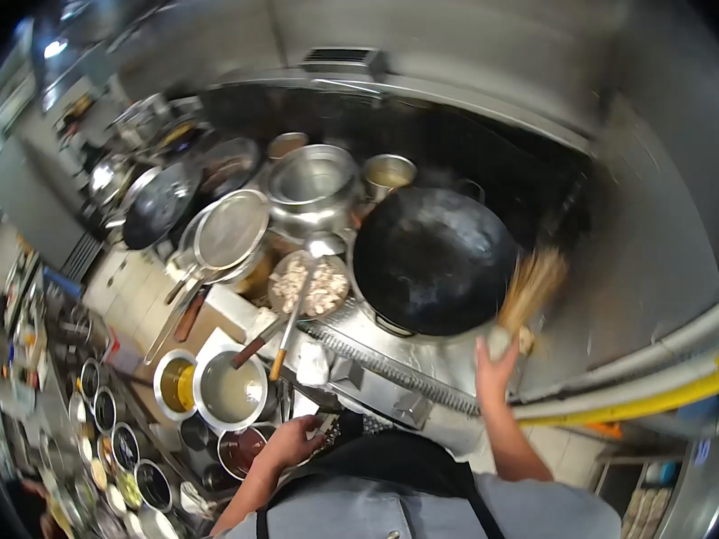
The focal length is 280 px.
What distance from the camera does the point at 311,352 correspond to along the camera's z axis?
2.029 feet

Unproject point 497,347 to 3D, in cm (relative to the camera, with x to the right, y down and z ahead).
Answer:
(25.3, 14.3, 45.1)

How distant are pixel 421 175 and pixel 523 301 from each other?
59.9 centimetres

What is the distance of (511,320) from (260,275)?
25.47 inches

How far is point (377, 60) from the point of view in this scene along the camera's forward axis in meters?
0.758

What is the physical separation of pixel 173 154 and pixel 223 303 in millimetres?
1051

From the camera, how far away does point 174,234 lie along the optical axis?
0.826 m

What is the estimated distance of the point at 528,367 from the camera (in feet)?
1.914

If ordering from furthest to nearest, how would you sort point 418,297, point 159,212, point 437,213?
1. point 159,212
2. point 437,213
3. point 418,297

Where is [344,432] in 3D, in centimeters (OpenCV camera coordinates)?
(-8.1, 82.3, 122.2)

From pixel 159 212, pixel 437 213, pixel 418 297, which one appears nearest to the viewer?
pixel 418 297

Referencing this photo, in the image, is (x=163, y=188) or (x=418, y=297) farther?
(x=163, y=188)

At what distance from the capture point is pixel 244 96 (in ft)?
3.511

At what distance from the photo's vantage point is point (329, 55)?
2.407 ft

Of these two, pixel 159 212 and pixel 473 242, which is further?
pixel 159 212

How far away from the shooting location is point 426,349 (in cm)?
72.0

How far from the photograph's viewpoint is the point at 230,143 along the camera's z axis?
112.0 cm

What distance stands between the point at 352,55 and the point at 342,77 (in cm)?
8.7

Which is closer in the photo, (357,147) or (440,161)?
(440,161)

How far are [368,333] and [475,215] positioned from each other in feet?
1.547

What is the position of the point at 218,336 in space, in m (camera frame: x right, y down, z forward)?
(-0.544, 0.251, 0.947)

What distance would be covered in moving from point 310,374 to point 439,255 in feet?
1.559

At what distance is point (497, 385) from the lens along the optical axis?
399 millimetres
